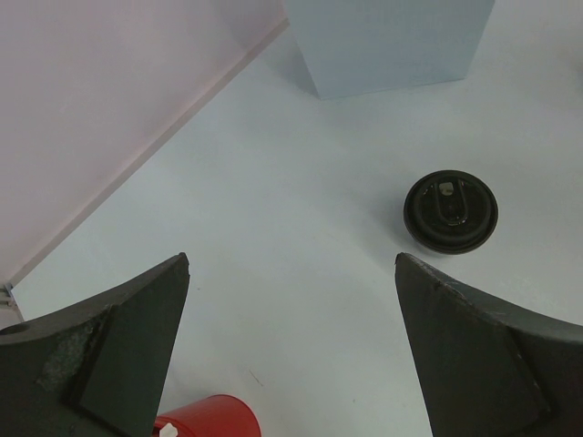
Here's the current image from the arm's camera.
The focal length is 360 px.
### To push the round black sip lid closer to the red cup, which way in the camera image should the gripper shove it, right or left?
Left.

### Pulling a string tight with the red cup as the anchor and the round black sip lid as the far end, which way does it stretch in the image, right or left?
Right.

